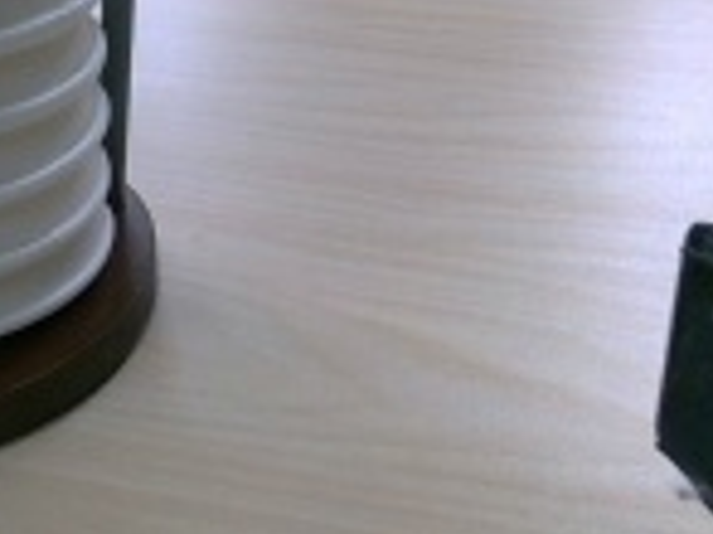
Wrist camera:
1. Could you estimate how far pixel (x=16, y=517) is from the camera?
About 6.7 in
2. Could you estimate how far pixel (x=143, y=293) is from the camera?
About 8.2 in
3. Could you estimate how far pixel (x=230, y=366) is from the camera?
About 8.2 in
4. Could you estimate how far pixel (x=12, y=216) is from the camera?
About 6.9 in
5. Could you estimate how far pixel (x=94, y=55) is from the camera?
About 7.3 in
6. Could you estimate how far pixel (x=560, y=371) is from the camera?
About 8.5 in
